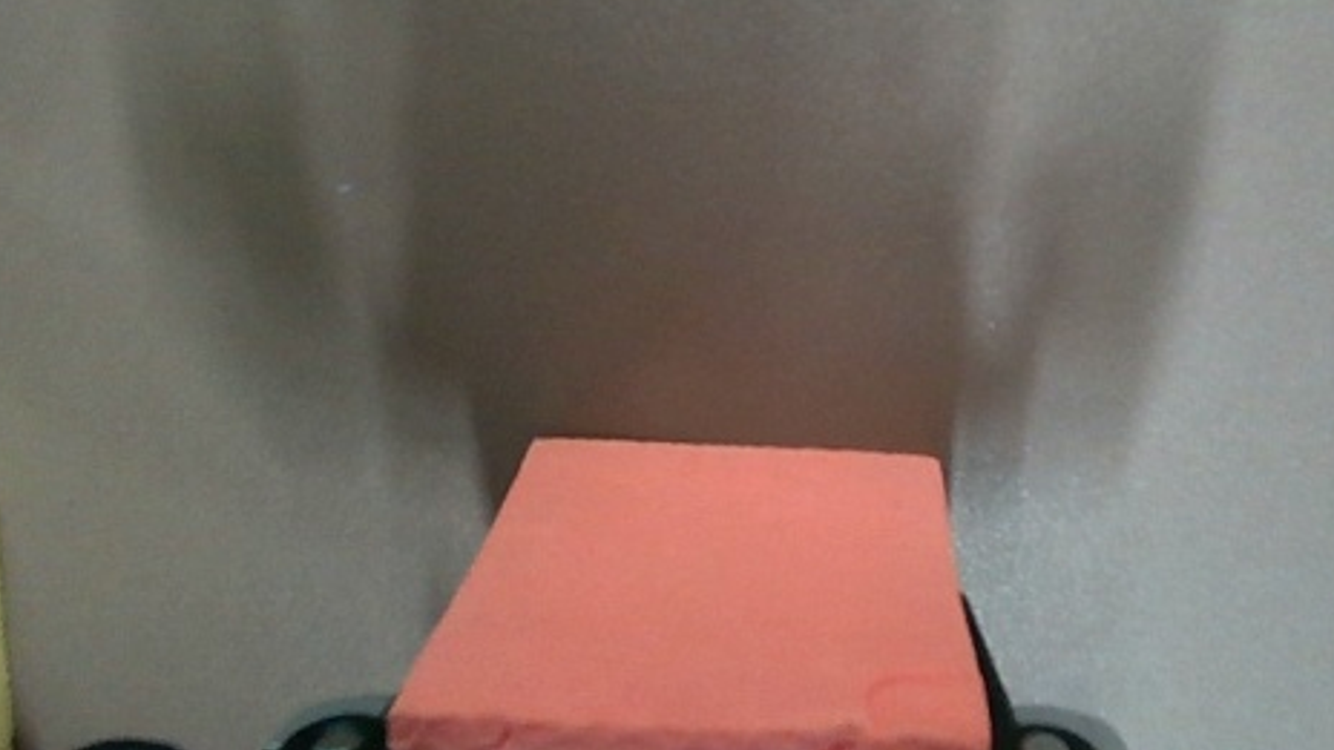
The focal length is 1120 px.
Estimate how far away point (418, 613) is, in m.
0.17
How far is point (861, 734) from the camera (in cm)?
10.8
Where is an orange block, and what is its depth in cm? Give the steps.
Location: (688, 708)
Endpoints: (403, 688), (981, 688)
Size in the image = 981 − 403 = 578 px
Real size ≈ 5.8 cm
Depth = focal length × real size / size in the image = 1120 × 5.8 / 578 = 11.2 cm
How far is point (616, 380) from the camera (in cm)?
16.0
